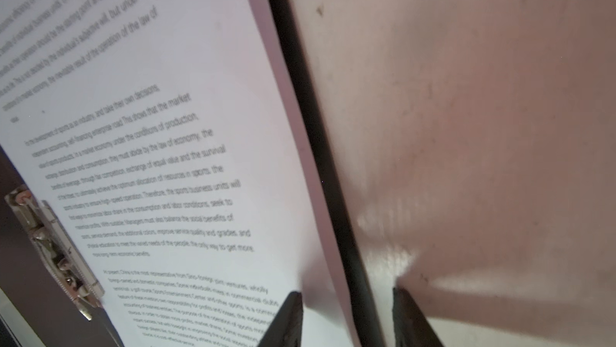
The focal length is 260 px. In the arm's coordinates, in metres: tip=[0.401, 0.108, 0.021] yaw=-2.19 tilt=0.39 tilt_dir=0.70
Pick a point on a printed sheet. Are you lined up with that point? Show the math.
Printed sheet: at (148, 167)
Where the gripper would land: (347, 292)
Gap right in the image ≈ -0.087 m
Gap up in the image ≈ 0.038 m
Image right, in the arm's axes = (cos(yaw), sin(yaw)) = (cos(-2.19), sin(-2.19)) = (-0.580, -0.814)
Image up, in the arm's axes = (-sin(yaw), cos(yaw)) = (0.814, -0.580)
Move = gap right × image right + gap up × image up = -0.087 × (-0.580, -0.814) + 0.038 × (0.814, -0.580) = (0.081, 0.049) m
Goal = tip + move = (0.401, 0.108) + (0.081, 0.049) = (0.482, 0.157) m
Length of the move = √(0.081² + 0.049²) = 0.095 m
Lined up (within 0.02 m)? 0.095 ≥ 0.02, so no
